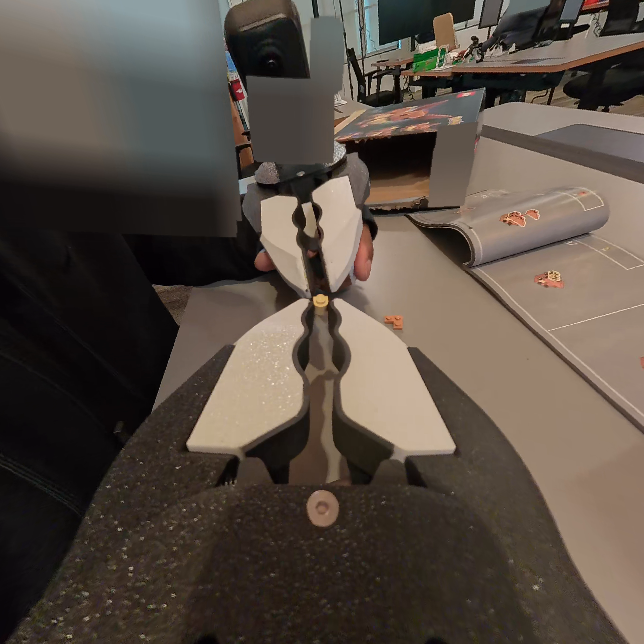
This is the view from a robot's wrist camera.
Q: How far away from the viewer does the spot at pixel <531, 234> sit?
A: It's roughly 25.2 centimetres from the lens.
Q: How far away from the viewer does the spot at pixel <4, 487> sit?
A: It's roughly 12.9 centimetres from the lens.
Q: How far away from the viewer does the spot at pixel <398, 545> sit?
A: It's roughly 4.5 centimetres from the lens.
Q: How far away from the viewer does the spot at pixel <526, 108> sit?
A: It's roughly 61.8 centimetres from the lens.
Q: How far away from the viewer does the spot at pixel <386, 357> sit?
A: It's roughly 9.1 centimetres from the lens.
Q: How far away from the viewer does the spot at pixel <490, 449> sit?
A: It's roughly 6.4 centimetres from the lens.
